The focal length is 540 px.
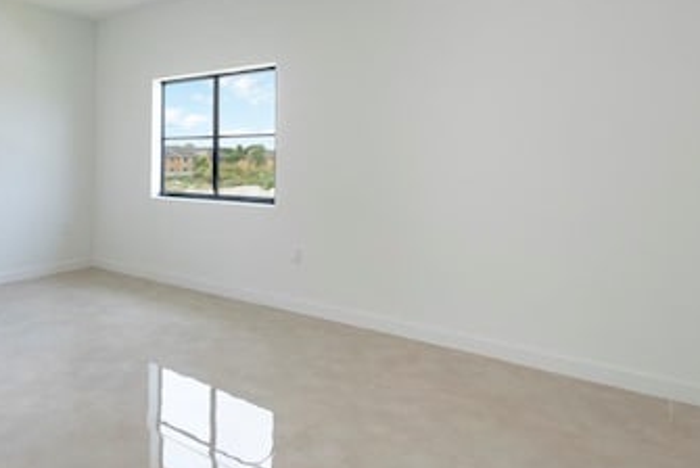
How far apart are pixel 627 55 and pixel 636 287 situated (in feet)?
4.06

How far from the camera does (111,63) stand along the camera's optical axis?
5240 mm

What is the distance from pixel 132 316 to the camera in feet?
13.1

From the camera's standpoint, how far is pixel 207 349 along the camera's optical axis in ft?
11.4

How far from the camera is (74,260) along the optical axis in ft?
17.8

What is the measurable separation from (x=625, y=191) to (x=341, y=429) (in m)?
1.99

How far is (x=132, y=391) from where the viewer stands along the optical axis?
2776 millimetres

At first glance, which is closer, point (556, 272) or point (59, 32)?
point (556, 272)

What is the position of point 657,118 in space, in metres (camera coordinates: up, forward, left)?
(0.63, 3.22, -1.53)

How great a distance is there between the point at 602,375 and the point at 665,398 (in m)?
0.27

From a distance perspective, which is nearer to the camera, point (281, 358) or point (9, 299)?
point (281, 358)

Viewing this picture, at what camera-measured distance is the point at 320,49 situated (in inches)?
162

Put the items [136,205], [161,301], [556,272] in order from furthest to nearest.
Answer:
[136,205] → [161,301] → [556,272]

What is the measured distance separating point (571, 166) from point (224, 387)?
7.58 feet

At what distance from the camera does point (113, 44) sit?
5199 mm

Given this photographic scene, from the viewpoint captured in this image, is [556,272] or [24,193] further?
[24,193]

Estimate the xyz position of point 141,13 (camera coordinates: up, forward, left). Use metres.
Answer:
(2.24, 4.97, 2.12)

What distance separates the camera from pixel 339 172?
4162 millimetres

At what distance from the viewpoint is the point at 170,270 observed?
201 inches

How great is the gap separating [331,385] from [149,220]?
2.94 meters

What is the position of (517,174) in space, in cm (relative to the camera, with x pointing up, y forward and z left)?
(39, 358, -95)

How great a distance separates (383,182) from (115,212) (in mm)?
3043

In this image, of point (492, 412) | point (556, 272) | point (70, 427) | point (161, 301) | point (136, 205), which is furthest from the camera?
point (136, 205)
